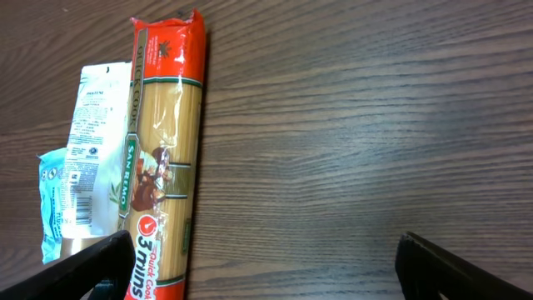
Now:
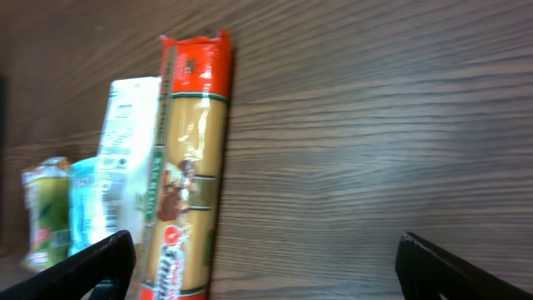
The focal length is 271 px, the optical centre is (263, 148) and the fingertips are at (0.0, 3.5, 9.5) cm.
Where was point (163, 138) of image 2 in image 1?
[136, 126]
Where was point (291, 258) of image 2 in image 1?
[270, 244]
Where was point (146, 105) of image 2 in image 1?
[119, 92]
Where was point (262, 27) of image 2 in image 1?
[238, 8]
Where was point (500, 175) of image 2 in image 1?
[470, 154]
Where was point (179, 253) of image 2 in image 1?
[154, 243]
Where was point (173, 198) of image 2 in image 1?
[148, 188]
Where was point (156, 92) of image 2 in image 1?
[129, 78]
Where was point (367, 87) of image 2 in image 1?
[343, 69]
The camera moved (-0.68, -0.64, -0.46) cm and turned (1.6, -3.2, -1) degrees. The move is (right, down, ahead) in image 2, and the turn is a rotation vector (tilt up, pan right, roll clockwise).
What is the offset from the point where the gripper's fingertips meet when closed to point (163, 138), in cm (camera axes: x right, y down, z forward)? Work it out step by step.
Match in image 1: (136, 126)
Lens distortion: small
Without the rotation = (136, 126) rotated by (-1.6, 3.2, 1) degrees = (155, 132)
Shift in x = 155 - 163 = -8 px, too small to triangulate
Estimated depth: about 26.8 cm
Right of the camera = (x - centre x) * depth / focal length = (163 - 263) * 26.8 / 271 = -9.9 cm
Down from the camera = (y - centre y) * depth / focal length = (138 - 148) * 26.8 / 271 = -1.0 cm
From the fingertips = (right, down, depth) - fingertips = (-9.9, -1.0, 26.8) - (0.0, 3.5, 9.5) = (-9.9, -4.5, 17.3) cm
Between the fingers? no
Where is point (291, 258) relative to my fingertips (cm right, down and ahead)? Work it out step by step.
Match in image 1: (270, 244)
Lens distortion: small
Without the rotation = (270, 244) rotated by (-1.6, 3.2, 1) degrees = (284, 253)
Shift in x = 284 - 291 = -7 px, too small to triangulate
Estimated depth: about 23.6 cm
Right of the camera = (x - centre x) * depth / focal length = (291 - 263) * 23.6 / 271 = 2.4 cm
Down from the camera = (y - centre y) * depth / focal length = (258 - 148) * 23.6 / 271 = 9.6 cm
From the fingertips = (right, down, depth) - fingertips = (2.4, 9.6, 23.6) - (0.0, 3.5, 9.5) = (2.4, 6.1, 14.1) cm
Between the fingers? no
